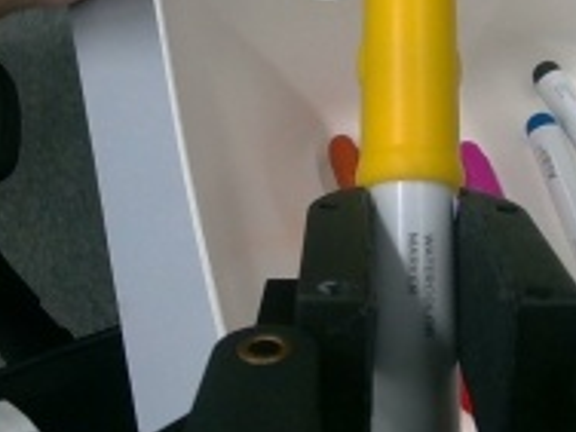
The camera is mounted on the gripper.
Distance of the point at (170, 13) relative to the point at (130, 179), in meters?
0.163 meters.
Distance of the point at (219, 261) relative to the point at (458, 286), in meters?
0.084 meters.
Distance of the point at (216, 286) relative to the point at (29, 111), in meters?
1.257 meters.
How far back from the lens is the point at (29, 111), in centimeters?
130.8 centimeters.
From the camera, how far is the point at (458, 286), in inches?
3.9 inches.
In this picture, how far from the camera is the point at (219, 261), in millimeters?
171 millimeters.
